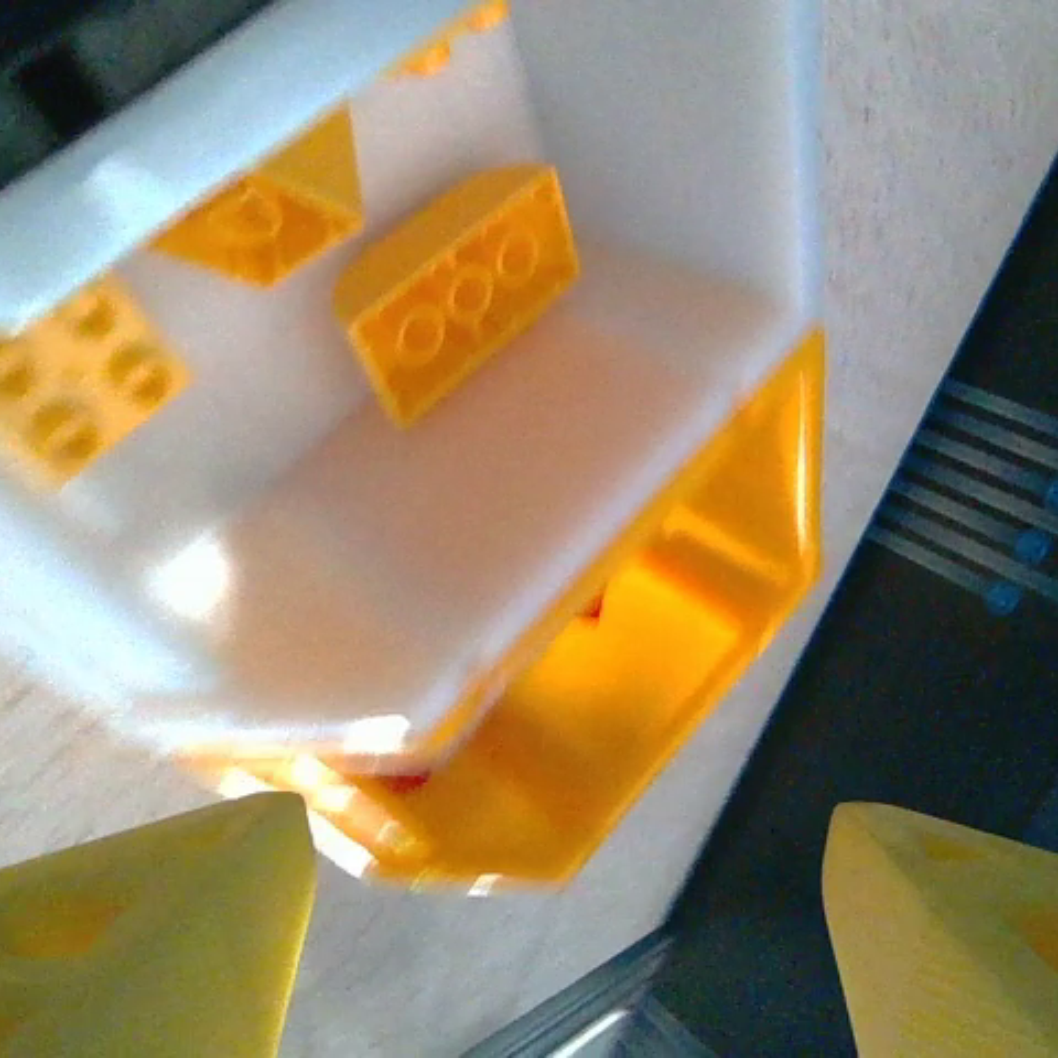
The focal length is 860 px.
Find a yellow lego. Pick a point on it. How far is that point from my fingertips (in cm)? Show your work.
Where the fingertips would meet: at (567, 843), depth ≈ 9.3 cm
Yellow lego: at (435, 296), depth ≈ 19.4 cm
Ahead = object depth − fingertip depth = 19.4 − 9.3 = 10.1 cm
Right of the fingertips ≈ -2.8 cm
Down from the fingertips ≈ -8.7 cm
Total distance = √(ahead² + right² + down²) = √(10.1² + (-2.8)² + (-8.7)²) = 13.6 cm
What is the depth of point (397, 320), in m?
0.189
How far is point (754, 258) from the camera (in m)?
0.199
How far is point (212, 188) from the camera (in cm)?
9.4
